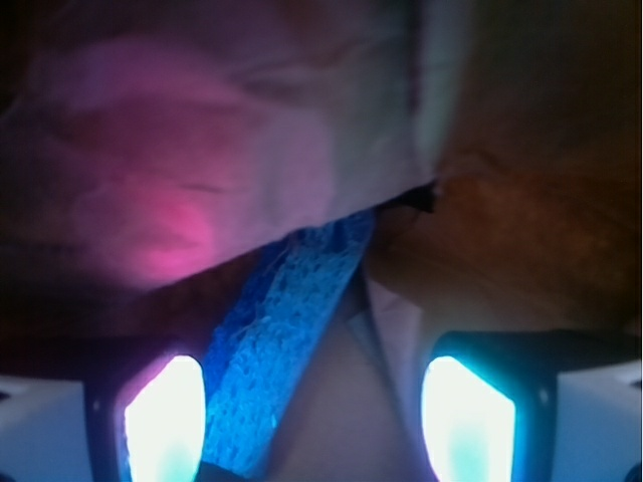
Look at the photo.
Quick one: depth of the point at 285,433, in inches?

Around 3.4 in.

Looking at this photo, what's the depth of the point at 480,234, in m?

Around 0.102 m.

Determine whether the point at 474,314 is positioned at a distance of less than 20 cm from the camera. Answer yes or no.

Yes.

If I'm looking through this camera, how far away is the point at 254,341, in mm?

Around 87 mm.

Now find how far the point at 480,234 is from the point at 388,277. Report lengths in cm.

Around 3.2 cm.

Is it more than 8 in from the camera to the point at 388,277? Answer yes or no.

No.

